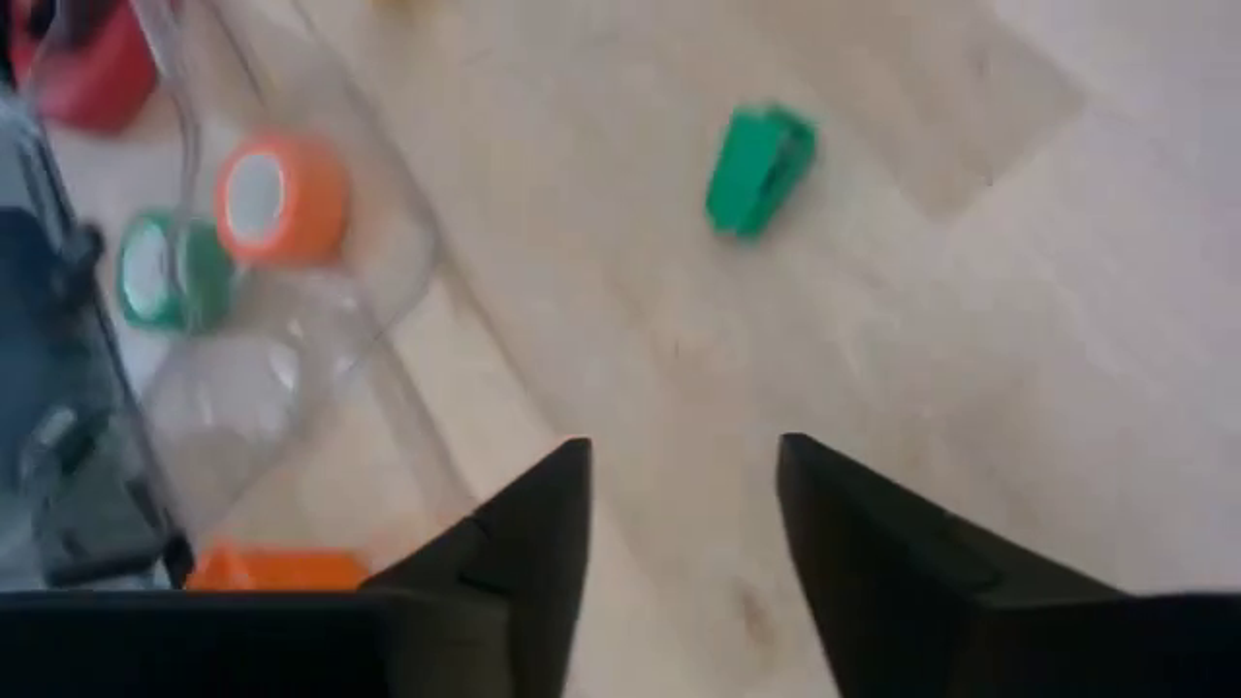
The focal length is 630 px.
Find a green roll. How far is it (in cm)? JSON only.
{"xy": [165, 309], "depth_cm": 31.5}
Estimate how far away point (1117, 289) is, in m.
0.16
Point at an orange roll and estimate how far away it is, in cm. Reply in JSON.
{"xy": [282, 185], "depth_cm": 27.5}
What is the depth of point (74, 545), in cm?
30.2
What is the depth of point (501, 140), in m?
0.25
